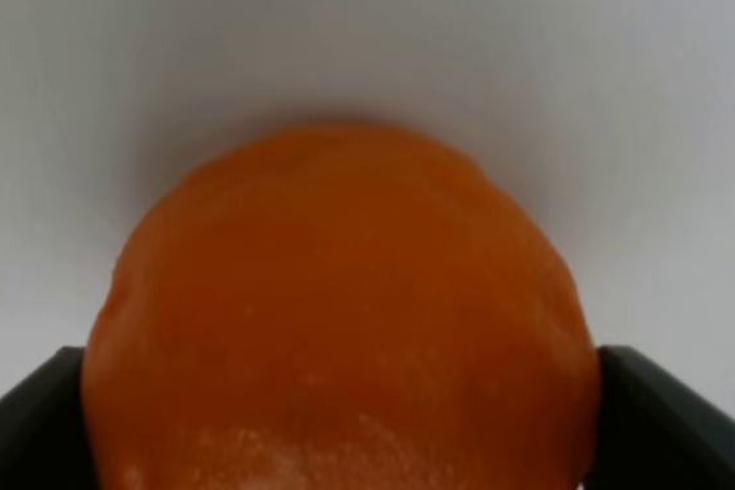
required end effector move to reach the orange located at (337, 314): 0.2 centimetres left, 3.0 centimetres up and 2.9 centimetres back
